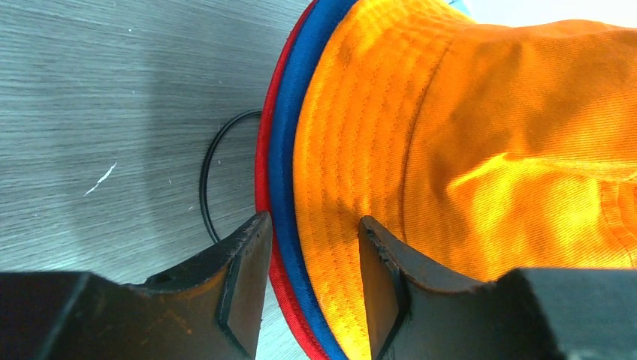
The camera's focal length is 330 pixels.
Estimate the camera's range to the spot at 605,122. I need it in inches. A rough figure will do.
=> Close to 4 in.
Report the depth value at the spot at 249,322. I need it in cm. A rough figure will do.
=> The camera is 10 cm from the spot at 249,322.
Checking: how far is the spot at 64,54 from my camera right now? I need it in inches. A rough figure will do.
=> Its depth is about 7 in.
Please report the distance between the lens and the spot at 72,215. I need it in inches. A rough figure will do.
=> Close to 7 in.
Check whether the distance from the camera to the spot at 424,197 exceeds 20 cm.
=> nope
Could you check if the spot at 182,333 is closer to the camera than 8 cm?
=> yep
